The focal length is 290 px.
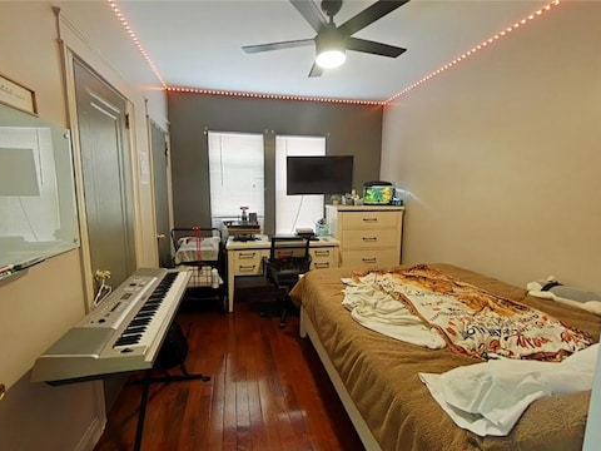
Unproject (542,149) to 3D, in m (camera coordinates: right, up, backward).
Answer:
(1.66, 0.52, -2.14)

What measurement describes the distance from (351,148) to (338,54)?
83.9 inches

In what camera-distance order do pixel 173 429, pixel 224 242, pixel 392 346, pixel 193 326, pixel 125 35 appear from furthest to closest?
1. pixel 224 242
2. pixel 193 326
3. pixel 125 35
4. pixel 173 429
5. pixel 392 346

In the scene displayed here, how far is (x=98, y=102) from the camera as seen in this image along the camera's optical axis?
1.59 metres

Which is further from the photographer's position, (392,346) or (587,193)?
(587,193)

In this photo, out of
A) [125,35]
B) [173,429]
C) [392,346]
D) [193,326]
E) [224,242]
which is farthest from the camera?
[224,242]

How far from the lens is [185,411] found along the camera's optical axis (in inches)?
69.6

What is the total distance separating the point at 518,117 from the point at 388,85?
1.56 metres

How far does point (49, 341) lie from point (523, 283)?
294 centimetres

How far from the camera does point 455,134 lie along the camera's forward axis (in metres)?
2.89

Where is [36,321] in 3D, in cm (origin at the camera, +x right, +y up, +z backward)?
(-104, -37, -106)

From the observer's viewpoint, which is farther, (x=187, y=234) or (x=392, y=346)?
(x=187, y=234)

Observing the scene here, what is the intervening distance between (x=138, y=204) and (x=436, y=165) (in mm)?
2889

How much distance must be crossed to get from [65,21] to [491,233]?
3116mm

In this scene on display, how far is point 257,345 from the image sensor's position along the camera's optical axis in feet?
8.42

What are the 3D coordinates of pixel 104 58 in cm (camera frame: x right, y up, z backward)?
(-118, 101, -166)

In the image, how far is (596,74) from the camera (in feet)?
6.02

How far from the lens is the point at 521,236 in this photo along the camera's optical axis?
2.30 meters

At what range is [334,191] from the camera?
389 centimetres

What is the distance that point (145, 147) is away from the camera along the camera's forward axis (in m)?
2.49

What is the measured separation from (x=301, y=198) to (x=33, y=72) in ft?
10.5

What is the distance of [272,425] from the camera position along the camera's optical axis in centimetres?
170
